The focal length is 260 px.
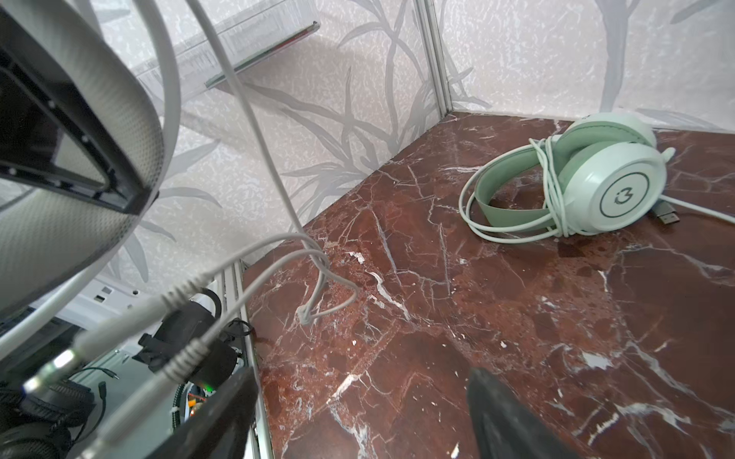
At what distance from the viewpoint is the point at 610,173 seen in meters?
0.272

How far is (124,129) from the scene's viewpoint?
0.116 metres

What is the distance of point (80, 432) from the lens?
472 mm

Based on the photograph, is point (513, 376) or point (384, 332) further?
point (384, 332)

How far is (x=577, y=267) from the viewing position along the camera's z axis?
0.314 m

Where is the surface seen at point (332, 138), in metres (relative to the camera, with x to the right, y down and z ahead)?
(-0.067, -0.232, 0.692)

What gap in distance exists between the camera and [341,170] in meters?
0.735

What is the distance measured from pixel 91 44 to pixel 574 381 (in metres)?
0.393

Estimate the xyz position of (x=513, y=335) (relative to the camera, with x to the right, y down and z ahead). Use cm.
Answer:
(17.7, 11.1, 29.4)

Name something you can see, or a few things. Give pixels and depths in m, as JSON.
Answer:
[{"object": "mint-green headset", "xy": [612, 187], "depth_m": 0.281}]

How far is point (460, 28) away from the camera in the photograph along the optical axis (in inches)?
24.41

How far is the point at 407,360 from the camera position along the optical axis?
325 millimetres

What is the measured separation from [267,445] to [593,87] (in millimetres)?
758

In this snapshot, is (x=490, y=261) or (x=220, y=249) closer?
(x=490, y=261)

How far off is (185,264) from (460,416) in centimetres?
66.4

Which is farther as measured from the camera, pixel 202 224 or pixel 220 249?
pixel 220 249

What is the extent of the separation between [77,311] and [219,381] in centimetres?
20.2

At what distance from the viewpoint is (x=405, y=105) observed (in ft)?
2.451
